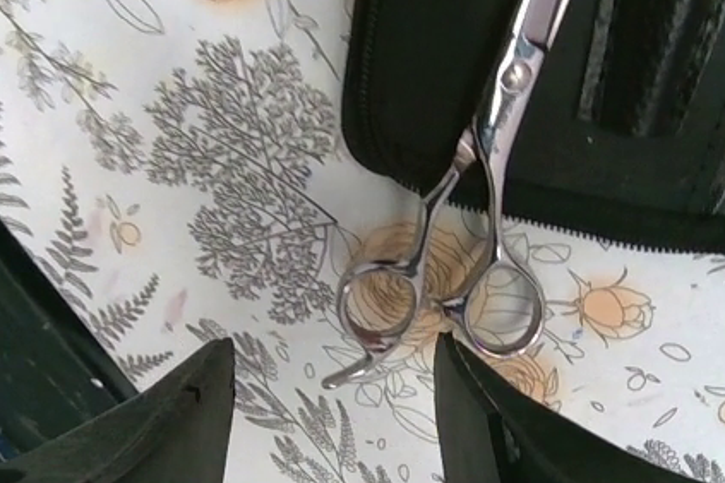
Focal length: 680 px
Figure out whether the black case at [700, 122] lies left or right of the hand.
Right.
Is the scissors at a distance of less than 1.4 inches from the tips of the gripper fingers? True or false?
False.
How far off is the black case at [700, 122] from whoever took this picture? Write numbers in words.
Six inches.
